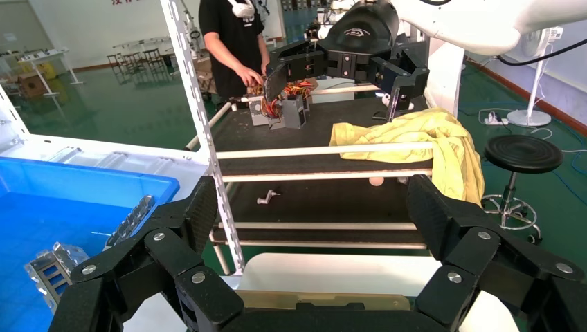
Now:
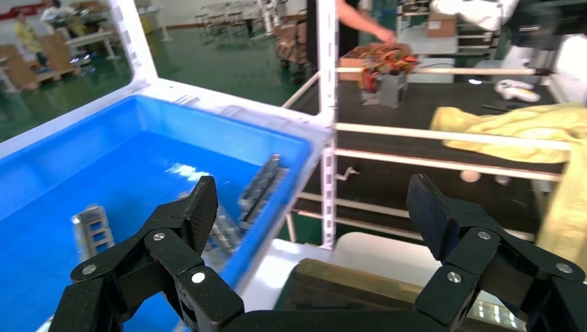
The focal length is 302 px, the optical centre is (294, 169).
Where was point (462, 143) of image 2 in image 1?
[353, 154]
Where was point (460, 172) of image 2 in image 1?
[368, 178]
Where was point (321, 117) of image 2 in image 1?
[201, 152]
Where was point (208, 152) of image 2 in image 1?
[81, 204]
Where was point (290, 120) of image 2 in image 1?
[173, 159]
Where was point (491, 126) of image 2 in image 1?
[375, 136]
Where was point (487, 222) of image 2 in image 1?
on the gripper
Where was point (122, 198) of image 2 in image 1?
out of view
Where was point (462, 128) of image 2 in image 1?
[354, 140]
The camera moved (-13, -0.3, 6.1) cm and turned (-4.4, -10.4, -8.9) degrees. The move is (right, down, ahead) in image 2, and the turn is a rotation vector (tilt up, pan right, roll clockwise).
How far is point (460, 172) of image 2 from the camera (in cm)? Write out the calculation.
Match in image 1: (368, 178)
Lens distortion: small
Without the rotation = (368, 178) rotated by (4.4, 10.4, 8.9) degrees = (429, 171)
Parallax in x = 429 − 460 = -31 px
Pixels from centre = 429 − 294 = 135 px
Depth = (focal length × move right − pixels from centre × move ahead) / parallax = (302 × (-13) − 135 × 6.1) / (-31) = (-3926 − 823.5) / (-31) = -4749.5 / (-31) = 153.2 cm
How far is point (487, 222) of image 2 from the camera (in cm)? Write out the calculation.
Match in image 1: it moves with the camera, so can't triangulate
Depth by eye ≈ 11.3 cm
